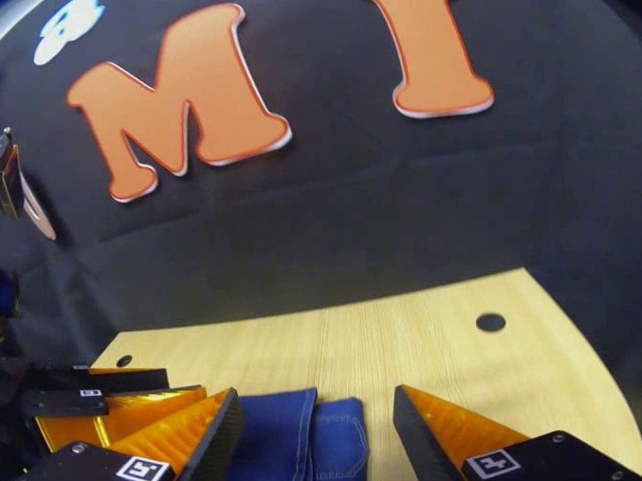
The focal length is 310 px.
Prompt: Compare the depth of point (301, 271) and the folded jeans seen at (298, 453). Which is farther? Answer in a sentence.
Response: Point (301, 271) lies farther out.

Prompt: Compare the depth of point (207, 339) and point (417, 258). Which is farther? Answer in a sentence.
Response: Point (207, 339) lies farther out.

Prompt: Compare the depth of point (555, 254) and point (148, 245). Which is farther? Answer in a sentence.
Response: Point (148, 245) lies farther out.

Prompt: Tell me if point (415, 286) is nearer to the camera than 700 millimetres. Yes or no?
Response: Yes

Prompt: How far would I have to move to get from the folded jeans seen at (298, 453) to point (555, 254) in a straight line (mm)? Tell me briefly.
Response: approx 561 millimetres

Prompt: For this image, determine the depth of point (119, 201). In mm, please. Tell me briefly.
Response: Looks like 497 millimetres.

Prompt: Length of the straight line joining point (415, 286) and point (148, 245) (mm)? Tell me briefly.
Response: Straight line: 548 millimetres.

